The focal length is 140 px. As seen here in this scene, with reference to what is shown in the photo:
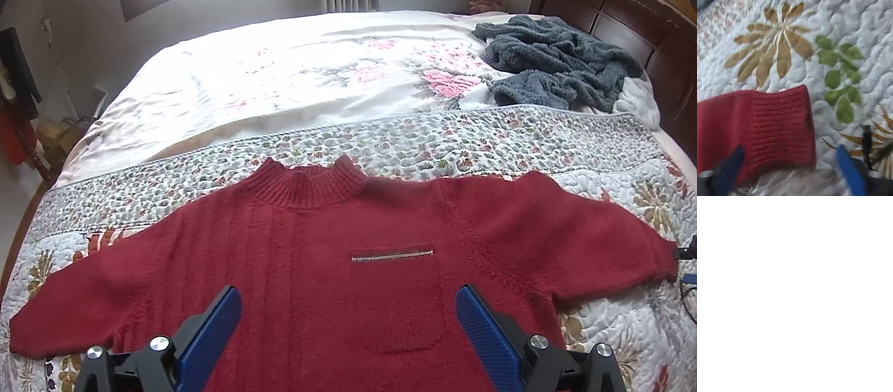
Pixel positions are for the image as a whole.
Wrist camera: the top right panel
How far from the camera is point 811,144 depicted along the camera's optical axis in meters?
0.121

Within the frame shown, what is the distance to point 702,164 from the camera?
12.6 cm

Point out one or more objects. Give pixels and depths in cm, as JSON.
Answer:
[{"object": "sweater cuff", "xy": [782, 125], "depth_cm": 12.7}]

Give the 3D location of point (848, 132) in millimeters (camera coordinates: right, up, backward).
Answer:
(53, -33, -125)

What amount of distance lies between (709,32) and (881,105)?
0.321 m

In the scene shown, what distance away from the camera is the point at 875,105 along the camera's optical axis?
0.122 meters

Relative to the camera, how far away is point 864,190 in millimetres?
58

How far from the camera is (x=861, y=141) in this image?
0.395 ft

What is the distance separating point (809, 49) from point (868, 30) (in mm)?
72

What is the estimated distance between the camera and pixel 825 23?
14.4 centimetres

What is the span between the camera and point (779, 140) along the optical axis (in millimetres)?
128

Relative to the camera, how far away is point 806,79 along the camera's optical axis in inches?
5.58

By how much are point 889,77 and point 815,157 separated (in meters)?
0.109

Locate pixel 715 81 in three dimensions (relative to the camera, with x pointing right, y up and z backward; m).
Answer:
(-0.117, 0.028, -0.182)

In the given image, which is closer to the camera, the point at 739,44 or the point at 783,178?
the point at 783,178

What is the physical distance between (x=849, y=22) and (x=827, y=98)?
0.305ft

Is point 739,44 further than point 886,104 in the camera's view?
Yes
